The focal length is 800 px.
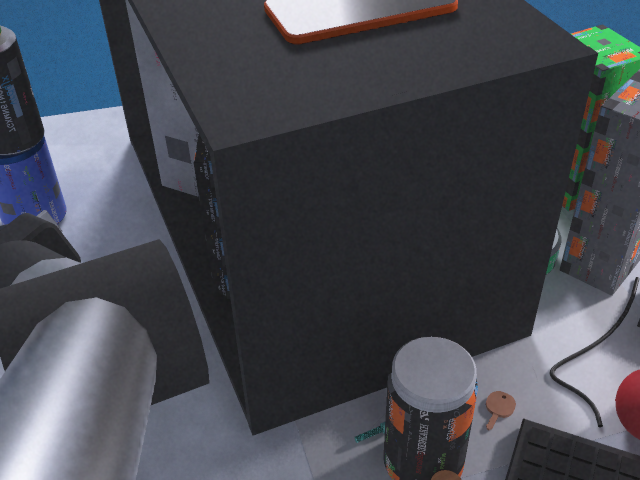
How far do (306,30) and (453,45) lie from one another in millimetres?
111

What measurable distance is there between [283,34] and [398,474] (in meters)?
0.366

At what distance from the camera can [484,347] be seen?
774 mm

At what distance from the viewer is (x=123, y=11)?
3.056ft

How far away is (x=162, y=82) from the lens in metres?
0.854

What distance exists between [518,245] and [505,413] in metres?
0.155

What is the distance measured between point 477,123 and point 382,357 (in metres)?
0.242

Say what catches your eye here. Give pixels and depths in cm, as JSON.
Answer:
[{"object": "jar", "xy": [429, 409], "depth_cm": 58.8}]

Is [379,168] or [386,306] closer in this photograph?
[379,168]

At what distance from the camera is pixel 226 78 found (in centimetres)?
56.9

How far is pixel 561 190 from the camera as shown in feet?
2.188

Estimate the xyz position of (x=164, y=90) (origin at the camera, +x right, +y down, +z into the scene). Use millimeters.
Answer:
(-168, -161, 861)

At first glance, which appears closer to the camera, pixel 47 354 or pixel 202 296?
pixel 47 354

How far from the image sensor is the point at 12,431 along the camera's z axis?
0.289 m

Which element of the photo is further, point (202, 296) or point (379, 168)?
point (202, 296)

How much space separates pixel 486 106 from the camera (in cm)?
57.2

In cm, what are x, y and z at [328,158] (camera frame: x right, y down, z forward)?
(0.6, -5.6, 54.5)

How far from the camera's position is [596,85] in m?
0.821
